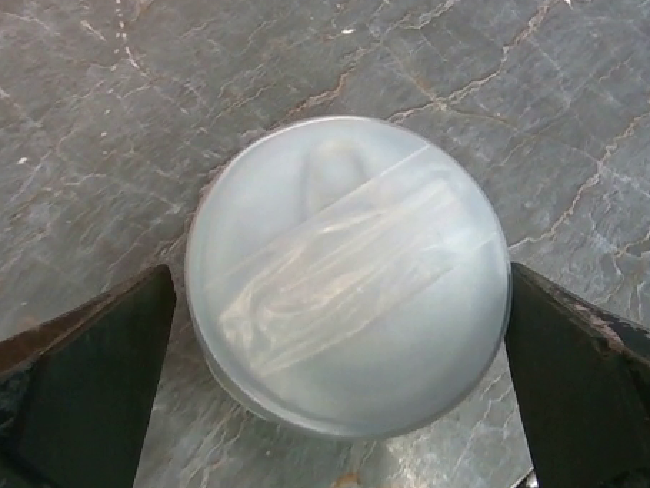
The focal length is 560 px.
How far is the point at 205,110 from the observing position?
220mm

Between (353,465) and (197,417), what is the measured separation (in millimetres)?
55

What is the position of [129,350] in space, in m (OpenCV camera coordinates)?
(-0.041, 0.022, 0.121)

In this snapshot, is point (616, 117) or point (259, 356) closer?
point (259, 356)

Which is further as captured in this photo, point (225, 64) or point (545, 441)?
point (225, 64)

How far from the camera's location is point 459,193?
0.431 ft

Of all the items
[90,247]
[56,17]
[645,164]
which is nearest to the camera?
[90,247]

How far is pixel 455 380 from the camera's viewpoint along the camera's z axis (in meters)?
0.122

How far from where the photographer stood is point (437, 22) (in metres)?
0.255

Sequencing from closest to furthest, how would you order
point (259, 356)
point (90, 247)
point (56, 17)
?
point (259, 356), point (90, 247), point (56, 17)

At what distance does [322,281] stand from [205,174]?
0.109m

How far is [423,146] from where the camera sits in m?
0.136

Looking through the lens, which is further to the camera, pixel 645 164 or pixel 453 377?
pixel 645 164

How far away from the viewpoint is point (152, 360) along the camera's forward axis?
0.445ft

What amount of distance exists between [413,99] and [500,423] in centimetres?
13.6

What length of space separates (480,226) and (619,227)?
0.479 ft

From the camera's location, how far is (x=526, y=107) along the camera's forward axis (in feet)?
0.822

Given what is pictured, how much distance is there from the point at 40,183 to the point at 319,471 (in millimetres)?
140

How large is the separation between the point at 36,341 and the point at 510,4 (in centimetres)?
25.9

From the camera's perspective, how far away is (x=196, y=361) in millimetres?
194

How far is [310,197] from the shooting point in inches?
4.95

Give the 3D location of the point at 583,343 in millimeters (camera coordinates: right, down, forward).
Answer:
(45, 17, 96)

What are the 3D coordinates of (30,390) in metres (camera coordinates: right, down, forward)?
(-0.043, 0.021, 0.084)
